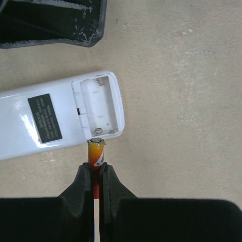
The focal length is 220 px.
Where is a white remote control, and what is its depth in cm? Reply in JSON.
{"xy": [9, 123], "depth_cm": 16.8}
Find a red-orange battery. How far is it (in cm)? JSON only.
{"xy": [96, 152], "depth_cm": 14.0}
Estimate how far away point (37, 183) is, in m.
0.204
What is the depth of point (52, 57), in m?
0.173
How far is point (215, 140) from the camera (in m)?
0.200
